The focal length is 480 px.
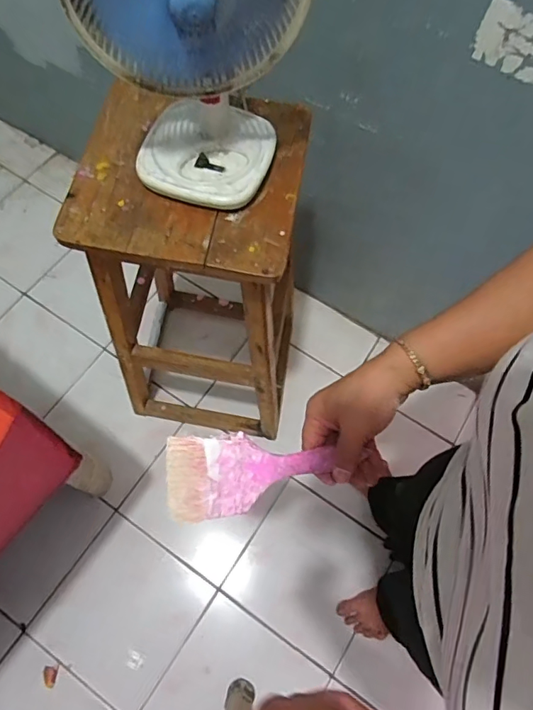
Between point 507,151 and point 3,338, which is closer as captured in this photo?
point 507,151

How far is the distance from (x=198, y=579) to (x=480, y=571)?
2.994 feet

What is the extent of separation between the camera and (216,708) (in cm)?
95.7

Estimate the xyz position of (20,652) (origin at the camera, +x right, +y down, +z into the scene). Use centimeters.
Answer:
(-49.9, 60.3, 97.7)

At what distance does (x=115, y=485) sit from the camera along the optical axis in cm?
111.0

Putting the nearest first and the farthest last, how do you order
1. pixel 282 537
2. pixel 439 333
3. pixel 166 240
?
pixel 439 333 < pixel 166 240 < pixel 282 537

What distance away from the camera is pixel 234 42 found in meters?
0.484

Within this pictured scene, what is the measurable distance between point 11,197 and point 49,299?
34.2 cm

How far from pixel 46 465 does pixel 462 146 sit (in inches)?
30.06

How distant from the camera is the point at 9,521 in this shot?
23.71 inches

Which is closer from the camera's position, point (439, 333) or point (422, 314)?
point (439, 333)

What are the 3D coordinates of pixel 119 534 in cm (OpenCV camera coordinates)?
(-32.8, 40.0, 107.3)

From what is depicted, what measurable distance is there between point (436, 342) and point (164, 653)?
0.938 metres

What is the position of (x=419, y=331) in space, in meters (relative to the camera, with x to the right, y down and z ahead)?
(0.127, -0.019, 0.399)

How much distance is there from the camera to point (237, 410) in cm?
114.8

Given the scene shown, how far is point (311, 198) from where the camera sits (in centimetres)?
102.0

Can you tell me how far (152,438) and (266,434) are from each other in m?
0.275

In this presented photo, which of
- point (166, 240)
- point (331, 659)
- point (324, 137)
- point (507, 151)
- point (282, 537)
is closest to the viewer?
point (166, 240)

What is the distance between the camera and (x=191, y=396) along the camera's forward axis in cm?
119.8

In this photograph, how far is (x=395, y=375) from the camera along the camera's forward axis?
40.3 centimetres

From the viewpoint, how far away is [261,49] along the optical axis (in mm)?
492

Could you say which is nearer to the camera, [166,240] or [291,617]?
[166,240]

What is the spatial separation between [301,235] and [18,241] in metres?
0.794
